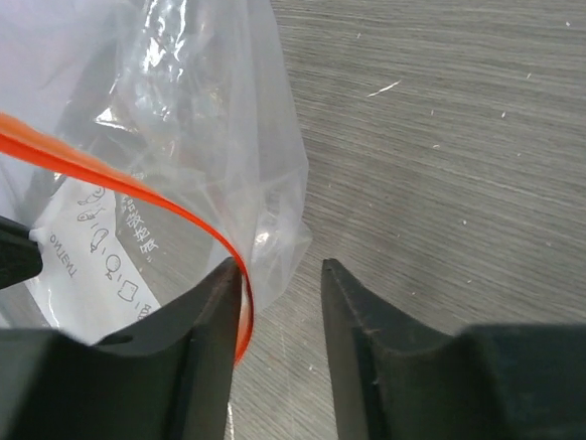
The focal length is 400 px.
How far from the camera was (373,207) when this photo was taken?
27.1cm

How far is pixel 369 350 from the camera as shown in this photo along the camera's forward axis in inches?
2.79

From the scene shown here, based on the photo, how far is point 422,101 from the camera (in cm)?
27.1

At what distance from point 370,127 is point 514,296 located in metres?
0.145

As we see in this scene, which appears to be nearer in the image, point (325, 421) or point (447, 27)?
point (325, 421)

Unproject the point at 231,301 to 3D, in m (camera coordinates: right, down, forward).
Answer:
(-0.019, 0.025, 0.122)

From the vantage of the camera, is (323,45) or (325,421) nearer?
(325,421)

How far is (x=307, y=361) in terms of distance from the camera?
0.269m

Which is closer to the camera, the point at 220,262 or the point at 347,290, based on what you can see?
the point at 347,290

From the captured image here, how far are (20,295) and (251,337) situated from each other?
352 millimetres

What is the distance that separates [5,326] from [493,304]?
0.534 m

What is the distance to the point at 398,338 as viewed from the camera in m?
0.074

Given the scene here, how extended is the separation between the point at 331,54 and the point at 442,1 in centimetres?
8.7

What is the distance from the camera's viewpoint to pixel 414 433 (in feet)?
0.179

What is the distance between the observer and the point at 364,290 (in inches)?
4.28

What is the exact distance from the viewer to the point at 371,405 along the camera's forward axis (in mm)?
67

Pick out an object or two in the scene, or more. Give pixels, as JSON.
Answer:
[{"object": "bag film", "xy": [211, 124]}, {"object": "zipper", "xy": [249, 321]}]

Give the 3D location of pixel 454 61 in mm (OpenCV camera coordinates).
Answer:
(109, -106, 266)
